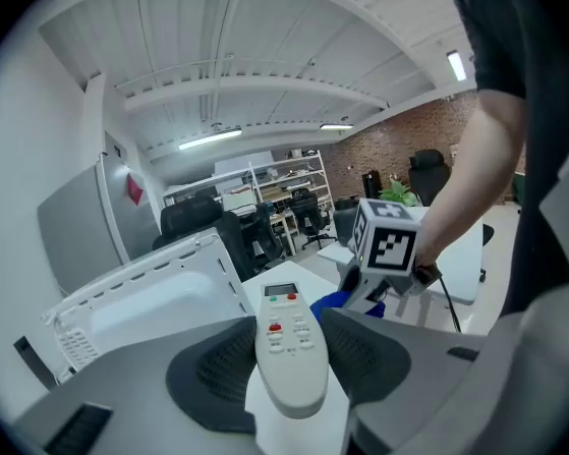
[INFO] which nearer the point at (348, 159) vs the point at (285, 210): The point at (285, 210).
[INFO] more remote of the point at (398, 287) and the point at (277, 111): The point at (277, 111).
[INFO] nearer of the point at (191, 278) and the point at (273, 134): The point at (191, 278).
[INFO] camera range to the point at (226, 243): 87 centimeters.
